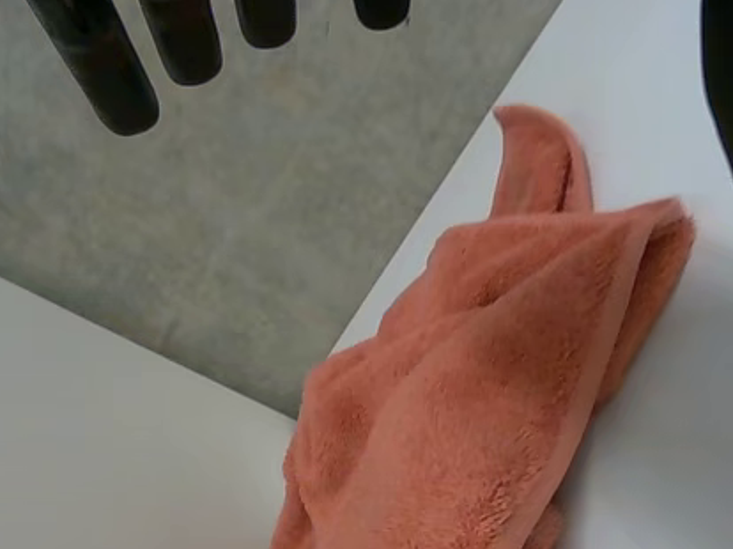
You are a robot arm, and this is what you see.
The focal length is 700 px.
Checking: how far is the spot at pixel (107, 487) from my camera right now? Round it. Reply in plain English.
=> Along the camera's viewing axis, the spot at pixel (107, 487) is 45 cm out.
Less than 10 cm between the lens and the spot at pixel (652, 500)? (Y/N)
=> N.
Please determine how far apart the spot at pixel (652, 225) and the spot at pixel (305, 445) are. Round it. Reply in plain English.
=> The distance of the spot at pixel (652, 225) from the spot at pixel (305, 445) is about 23 cm.
